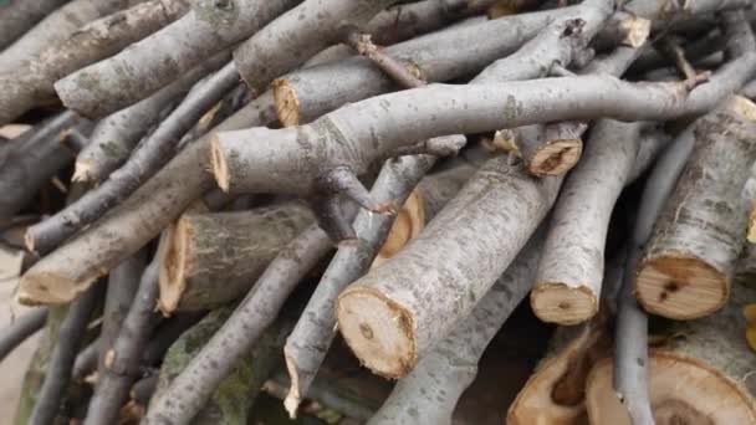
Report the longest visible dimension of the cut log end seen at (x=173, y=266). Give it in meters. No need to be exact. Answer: 0.1
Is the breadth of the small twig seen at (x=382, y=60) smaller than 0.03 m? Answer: yes
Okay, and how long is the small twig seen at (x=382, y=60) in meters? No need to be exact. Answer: 0.1
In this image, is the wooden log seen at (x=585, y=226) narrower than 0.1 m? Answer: yes
